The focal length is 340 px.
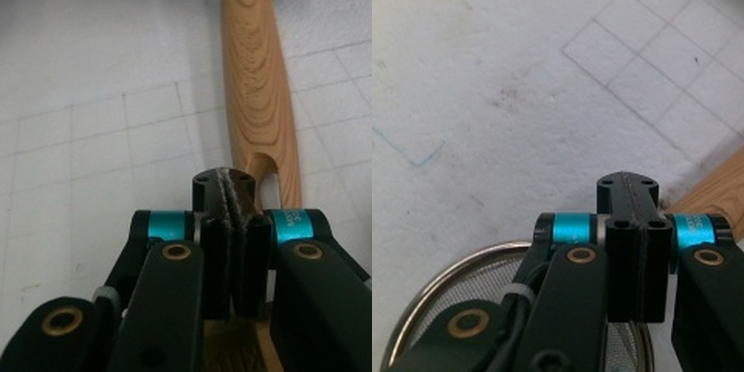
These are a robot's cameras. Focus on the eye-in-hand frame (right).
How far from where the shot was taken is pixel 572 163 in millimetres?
124

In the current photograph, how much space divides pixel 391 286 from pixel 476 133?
6.0 centimetres

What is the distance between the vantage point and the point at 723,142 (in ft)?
0.398

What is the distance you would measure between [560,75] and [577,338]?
106mm

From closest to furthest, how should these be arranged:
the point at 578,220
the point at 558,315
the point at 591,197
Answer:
the point at 558,315 → the point at 578,220 → the point at 591,197

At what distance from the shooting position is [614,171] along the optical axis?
12.2 cm

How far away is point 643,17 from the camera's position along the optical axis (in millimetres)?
136

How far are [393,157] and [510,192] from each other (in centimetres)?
4.6

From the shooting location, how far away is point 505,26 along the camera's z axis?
0.139 metres

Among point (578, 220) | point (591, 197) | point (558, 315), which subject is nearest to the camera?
point (558, 315)

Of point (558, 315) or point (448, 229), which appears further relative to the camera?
point (448, 229)

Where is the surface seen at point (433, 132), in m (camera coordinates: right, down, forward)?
(-0.046, -0.020, 0.131)

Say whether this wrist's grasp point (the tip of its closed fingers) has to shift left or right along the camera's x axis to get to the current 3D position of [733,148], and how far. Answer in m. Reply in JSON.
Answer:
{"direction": "right", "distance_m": 0.045}

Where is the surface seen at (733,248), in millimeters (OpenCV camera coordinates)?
(40, 14, 72)

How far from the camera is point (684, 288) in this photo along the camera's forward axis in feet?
0.214

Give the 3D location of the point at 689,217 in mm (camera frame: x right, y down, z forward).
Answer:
(31, 7, 76)

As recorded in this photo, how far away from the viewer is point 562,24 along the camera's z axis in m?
0.137

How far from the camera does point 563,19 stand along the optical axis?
0.452 ft

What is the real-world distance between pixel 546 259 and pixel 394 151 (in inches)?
3.34

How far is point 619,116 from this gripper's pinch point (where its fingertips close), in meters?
0.037

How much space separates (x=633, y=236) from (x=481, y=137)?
0.078 meters

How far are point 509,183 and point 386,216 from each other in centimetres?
4.4

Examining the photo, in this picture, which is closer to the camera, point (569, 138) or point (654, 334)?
point (654, 334)

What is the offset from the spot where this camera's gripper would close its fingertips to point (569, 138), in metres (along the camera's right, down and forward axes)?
(-0.017, -0.025, 0.014)

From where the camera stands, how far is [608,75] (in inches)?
5.15

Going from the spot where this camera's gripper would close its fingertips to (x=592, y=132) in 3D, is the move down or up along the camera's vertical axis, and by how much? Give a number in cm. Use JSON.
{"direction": "up", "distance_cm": 2.7}
